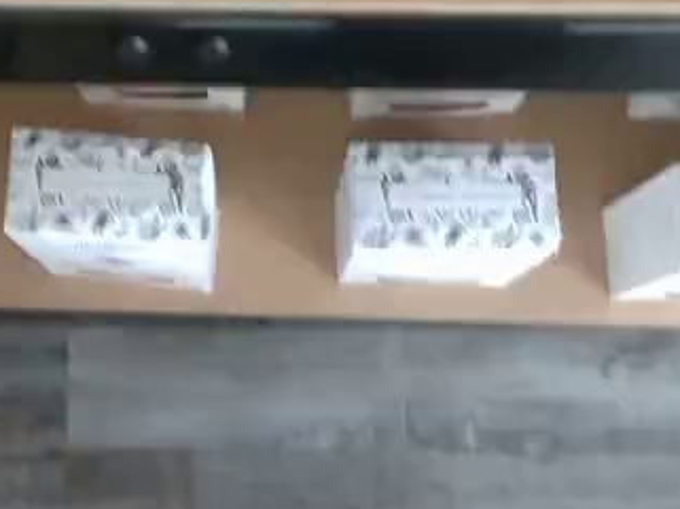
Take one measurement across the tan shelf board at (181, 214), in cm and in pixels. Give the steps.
Actual span ≈ 14.9 cm
Edges: (180, 313), (184, 116)
Span in pixels = √((184 - 180)² + (313 - 116)²) = 197 px
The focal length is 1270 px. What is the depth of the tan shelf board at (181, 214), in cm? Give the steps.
Depth = focal length × actual span / span in pixels = 1270 × 14.9 / 197 = 96.1 cm
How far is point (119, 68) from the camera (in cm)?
34.4
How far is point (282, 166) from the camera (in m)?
0.948
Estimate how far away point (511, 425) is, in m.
0.973
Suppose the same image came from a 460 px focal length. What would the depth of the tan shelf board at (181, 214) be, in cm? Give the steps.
Depth = focal length × actual span / span in pixels = 460 × 14.9 / 197 = 34.8 cm
